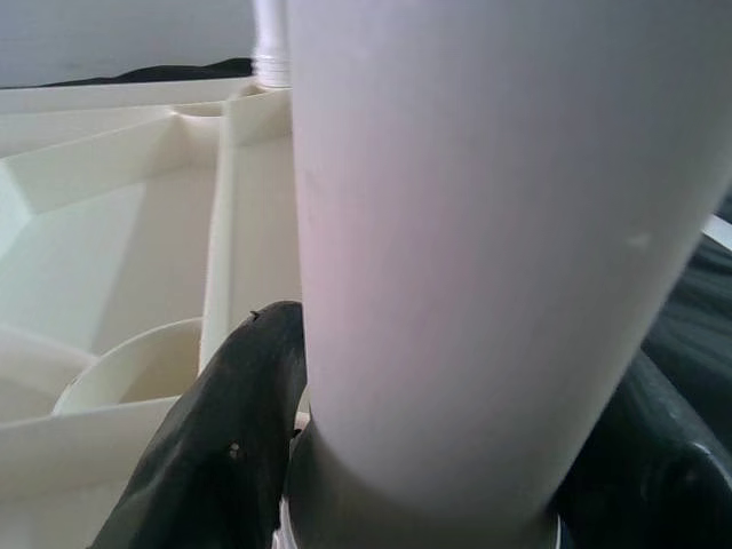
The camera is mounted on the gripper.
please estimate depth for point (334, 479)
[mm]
64 millimeters.
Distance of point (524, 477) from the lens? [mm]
57 millimeters.
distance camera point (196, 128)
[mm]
273 millimeters.
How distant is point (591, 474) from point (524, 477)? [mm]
10 millimeters.
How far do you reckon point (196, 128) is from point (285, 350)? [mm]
240 millimeters.
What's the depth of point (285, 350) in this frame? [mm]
72 millimeters.
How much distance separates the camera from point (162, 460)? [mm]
57 millimeters.
